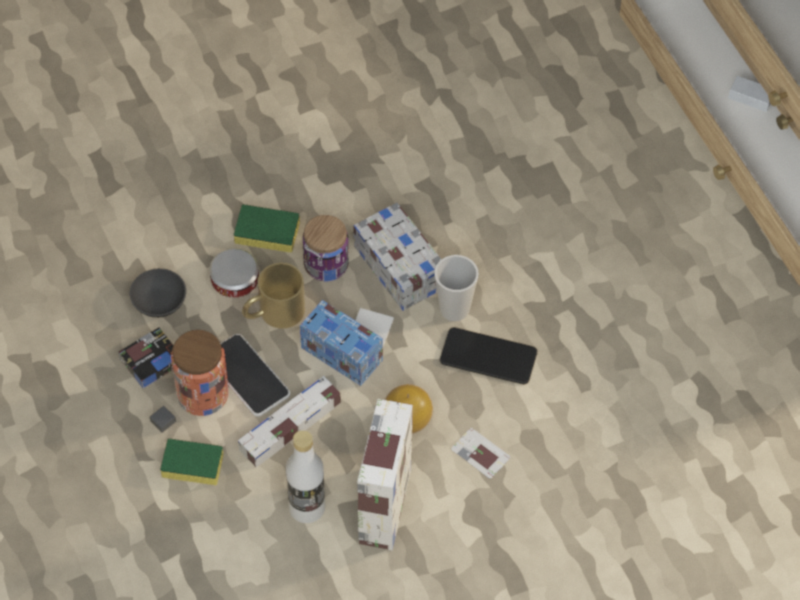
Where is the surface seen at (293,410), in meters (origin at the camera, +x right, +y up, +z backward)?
(-0.177, -0.184, -3.802)

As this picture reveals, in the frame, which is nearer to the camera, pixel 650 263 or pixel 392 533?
pixel 392 533

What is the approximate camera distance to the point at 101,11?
14.110 feet

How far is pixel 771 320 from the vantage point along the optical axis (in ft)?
12.94

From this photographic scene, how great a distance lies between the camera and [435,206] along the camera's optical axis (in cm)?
406.8

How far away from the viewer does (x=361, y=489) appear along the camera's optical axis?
3.55 m

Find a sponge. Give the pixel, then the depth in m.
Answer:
[266,228], 4.006 m

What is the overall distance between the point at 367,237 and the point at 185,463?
0.52 m

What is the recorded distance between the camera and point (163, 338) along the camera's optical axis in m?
3.89

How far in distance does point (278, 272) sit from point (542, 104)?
0.63 meters

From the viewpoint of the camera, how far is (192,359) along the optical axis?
3.72 m

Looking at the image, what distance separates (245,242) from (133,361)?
310 millimetres

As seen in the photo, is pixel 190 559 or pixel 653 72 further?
pixel 653 72

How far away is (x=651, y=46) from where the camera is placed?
4.09 m

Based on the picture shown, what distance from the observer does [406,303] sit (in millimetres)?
3936

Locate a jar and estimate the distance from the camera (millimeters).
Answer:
[199, 373], 3719 millimeters

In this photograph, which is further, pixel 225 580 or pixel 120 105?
pixel 120 105

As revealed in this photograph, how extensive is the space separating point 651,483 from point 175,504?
78.5 centimetres

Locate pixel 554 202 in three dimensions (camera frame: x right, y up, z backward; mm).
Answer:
(275, 174, -4074)
